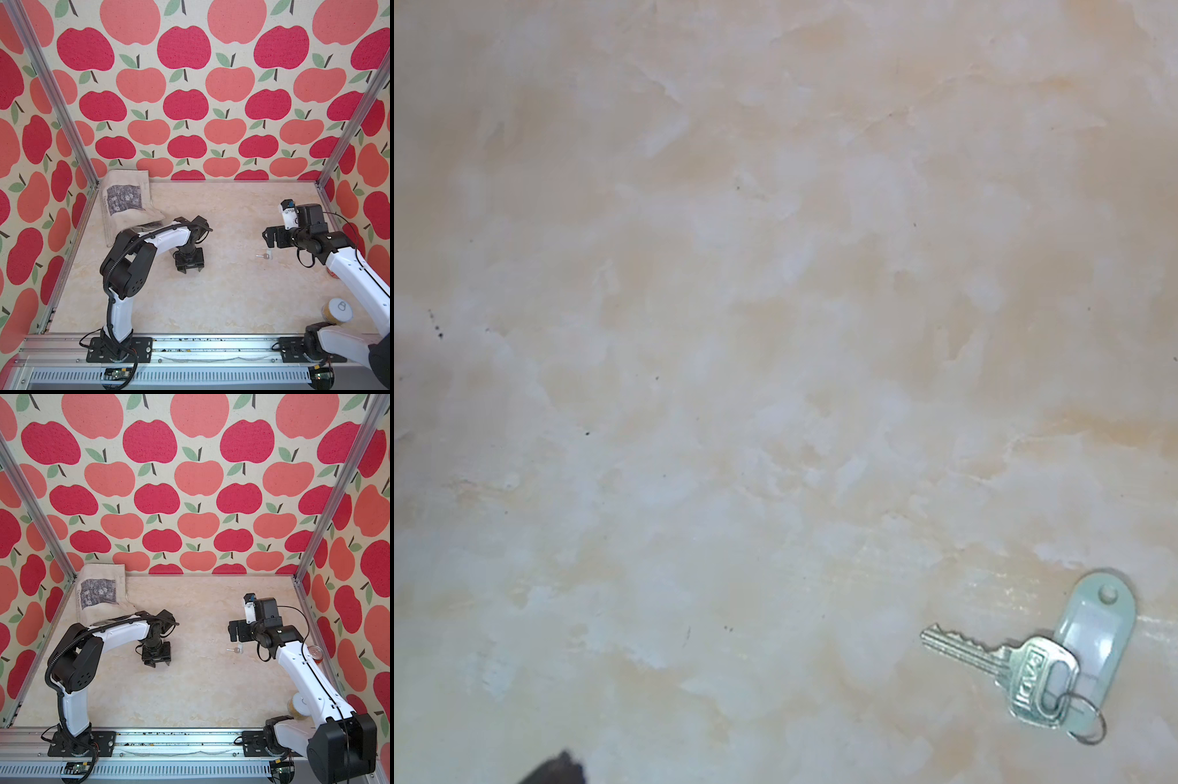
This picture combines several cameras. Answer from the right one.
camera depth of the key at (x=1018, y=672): 24.8 cm
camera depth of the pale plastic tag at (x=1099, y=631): 24.2 cm
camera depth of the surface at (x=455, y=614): 32.1 cm
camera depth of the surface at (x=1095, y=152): 27.7 cm
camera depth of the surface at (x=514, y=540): 32.0 cm
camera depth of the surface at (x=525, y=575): 31.5 cm
